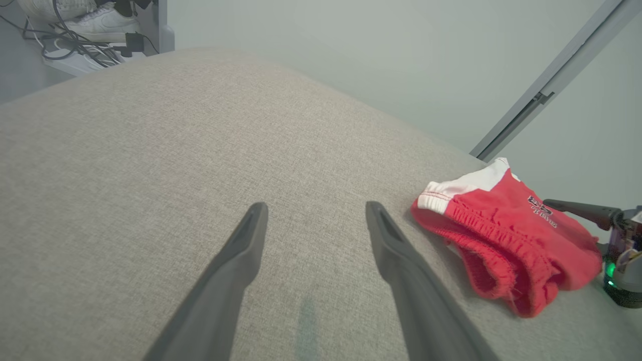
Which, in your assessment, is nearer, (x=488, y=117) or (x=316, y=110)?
(x=316, y=110)

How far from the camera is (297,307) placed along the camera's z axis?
0.147 meters

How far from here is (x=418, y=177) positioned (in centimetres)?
28.4

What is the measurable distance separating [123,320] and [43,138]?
0.505ft

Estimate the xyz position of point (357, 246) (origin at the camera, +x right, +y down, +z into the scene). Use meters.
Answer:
(0.029, 0.042, 0.188)

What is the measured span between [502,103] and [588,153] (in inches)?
11.53

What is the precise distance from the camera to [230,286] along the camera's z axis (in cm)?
6.7

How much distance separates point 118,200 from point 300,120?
0.637 feet

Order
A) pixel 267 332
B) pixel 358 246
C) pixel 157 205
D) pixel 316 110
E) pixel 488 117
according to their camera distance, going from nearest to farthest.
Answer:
pixel 267 332, pixel 157 205, pixel 358 246, pixel 316 110, pixel 488 117

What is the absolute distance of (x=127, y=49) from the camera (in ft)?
3.170

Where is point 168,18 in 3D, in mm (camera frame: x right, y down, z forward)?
(-419, -479, 666)

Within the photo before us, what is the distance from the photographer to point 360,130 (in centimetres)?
32.6

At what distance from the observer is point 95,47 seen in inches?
35.43

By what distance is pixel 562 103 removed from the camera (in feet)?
1.957

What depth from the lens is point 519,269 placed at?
17.6 centimetres

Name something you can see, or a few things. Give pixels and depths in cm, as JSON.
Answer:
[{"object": "waistband", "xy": [506, 235], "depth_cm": 18.0}]

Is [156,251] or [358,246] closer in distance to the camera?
[156,251]

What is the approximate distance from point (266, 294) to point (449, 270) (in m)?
0.149
